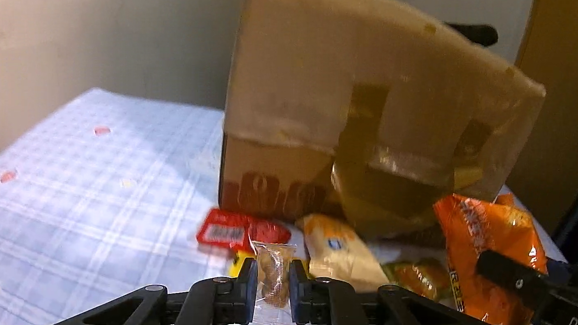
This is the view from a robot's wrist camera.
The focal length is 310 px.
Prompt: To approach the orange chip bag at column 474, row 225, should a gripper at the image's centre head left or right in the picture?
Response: right

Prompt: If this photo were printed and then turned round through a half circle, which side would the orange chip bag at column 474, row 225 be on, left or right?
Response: left

